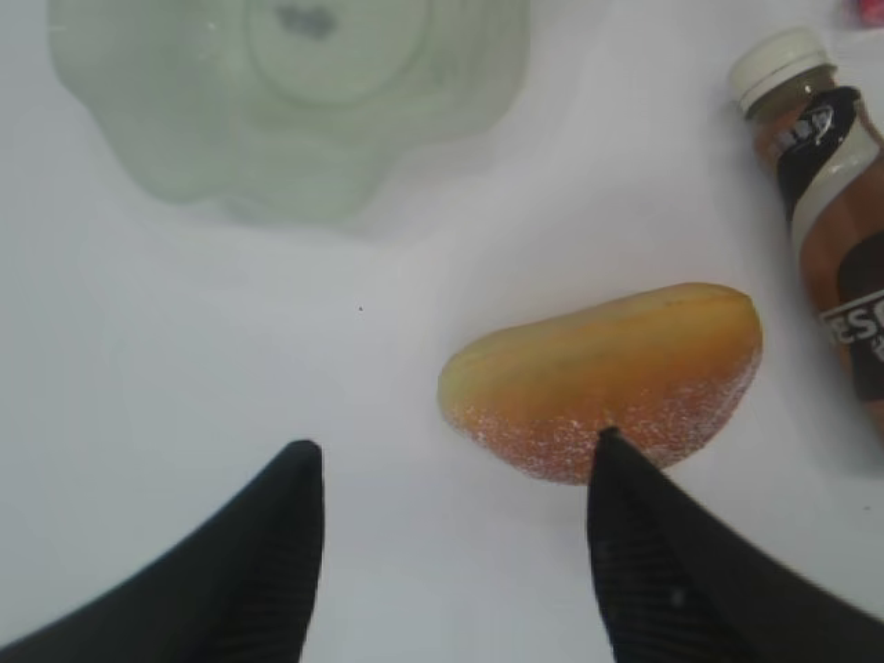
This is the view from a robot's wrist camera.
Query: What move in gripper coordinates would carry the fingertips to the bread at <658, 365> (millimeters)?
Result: It's 66 millimeters to the right, 23 millimeters down and 97 millimeters forward.
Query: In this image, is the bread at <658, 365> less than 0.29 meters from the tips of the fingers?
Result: Yes
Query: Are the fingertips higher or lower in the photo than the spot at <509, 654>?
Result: The fingertips are higher in the photo.
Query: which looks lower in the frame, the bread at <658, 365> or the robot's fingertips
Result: In the frame, the robot's fingertips appear lower than the bread at <658, 365>.
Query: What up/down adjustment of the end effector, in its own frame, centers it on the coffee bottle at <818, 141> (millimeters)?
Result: Go 43 millimeters up.
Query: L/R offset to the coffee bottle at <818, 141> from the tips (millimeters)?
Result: It comes to 123 millimeters to the right.
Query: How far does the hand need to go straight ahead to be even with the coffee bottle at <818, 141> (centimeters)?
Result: Approx. 14 centimeters.
